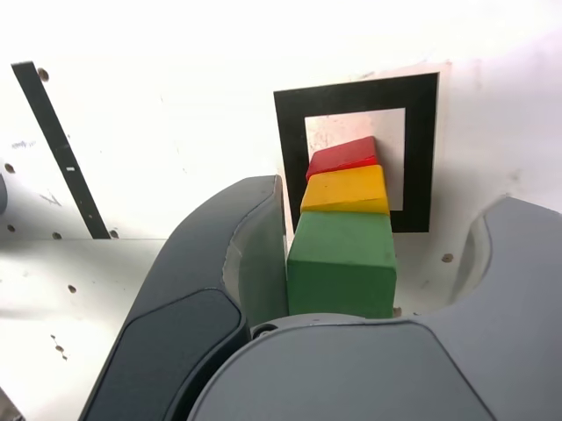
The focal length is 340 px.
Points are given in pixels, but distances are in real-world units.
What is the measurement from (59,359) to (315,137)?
434 millimetres

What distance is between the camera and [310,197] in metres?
0.167

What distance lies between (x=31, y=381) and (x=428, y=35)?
24.21 inches

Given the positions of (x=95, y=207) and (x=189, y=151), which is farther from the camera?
(x=95, y=207)

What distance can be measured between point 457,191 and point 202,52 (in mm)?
188

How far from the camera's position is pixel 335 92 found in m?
0.211

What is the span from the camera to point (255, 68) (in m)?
0.214

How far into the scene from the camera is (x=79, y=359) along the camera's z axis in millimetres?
419

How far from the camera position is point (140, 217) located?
290mm

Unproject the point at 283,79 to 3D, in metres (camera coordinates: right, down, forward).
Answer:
(0.003, -0.082, 0.213)

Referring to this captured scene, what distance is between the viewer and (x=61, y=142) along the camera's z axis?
27.1 cm

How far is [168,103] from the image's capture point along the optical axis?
0.236 metres

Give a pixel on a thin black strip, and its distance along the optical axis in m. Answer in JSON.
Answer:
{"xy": [61, 149], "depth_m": 0.274}

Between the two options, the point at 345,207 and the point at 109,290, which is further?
the point at 109,290

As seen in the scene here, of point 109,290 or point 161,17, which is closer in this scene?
point 161,17

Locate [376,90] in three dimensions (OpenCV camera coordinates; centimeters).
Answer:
(5.9, -7.2, 20.5)

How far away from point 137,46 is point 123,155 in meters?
0.082

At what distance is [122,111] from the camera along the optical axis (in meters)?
0.247
